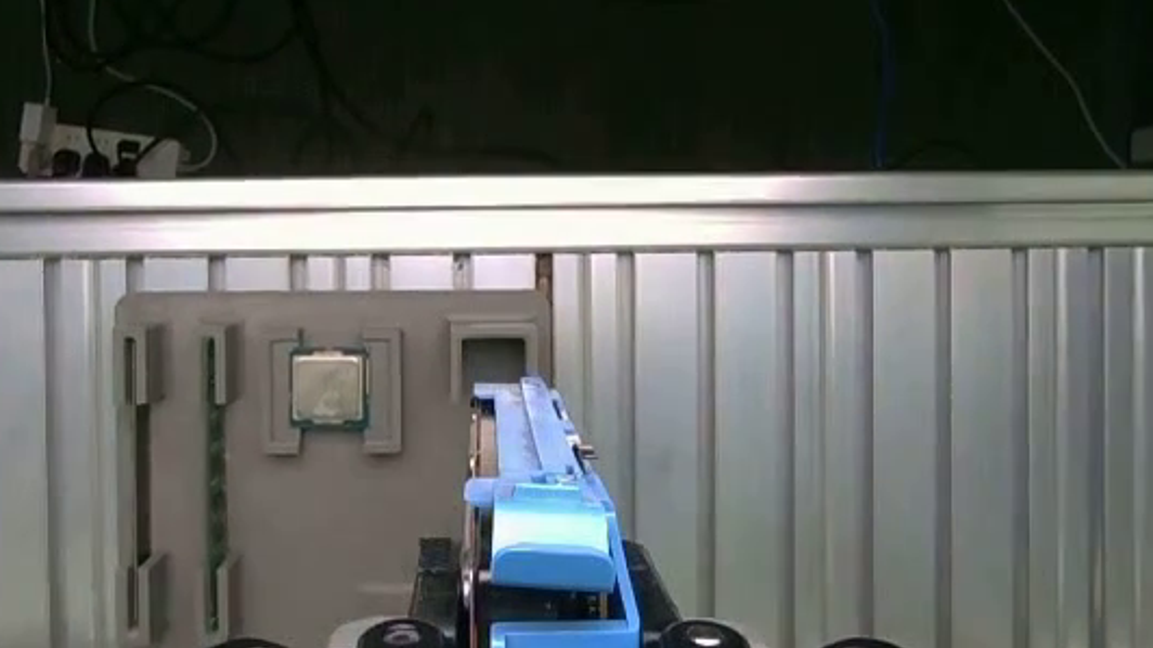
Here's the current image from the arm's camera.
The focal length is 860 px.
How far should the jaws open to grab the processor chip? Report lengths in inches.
1.4 inches.

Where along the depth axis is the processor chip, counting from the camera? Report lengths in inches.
15.6 inches.

